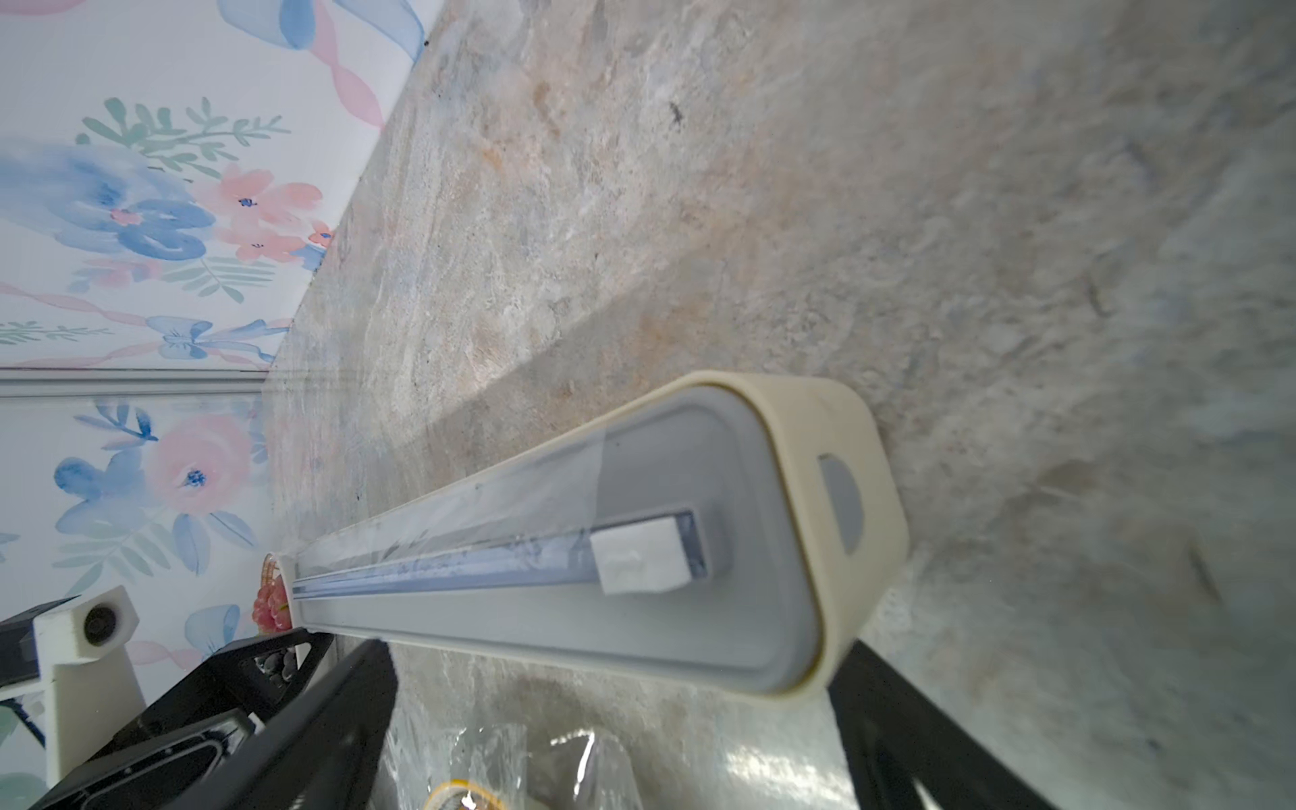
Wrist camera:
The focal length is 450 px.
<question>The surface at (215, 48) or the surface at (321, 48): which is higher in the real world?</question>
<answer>surface at (215, 48)</answer>
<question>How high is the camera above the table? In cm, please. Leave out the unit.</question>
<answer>12.9</answer>
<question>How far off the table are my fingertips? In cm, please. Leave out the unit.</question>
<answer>6.2</answer>
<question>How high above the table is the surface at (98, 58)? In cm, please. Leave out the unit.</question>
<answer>14.0</answer>
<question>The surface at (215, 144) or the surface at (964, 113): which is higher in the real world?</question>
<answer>surface at (215, 144)</answer>
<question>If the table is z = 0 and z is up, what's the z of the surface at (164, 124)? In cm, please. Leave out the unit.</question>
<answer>11.0</answer>
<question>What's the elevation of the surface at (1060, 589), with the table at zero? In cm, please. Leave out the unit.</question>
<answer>0.0</answer>
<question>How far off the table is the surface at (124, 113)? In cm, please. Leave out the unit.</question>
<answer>13.0</answer>
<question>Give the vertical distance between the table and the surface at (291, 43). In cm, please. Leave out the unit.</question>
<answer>5.3</answer>
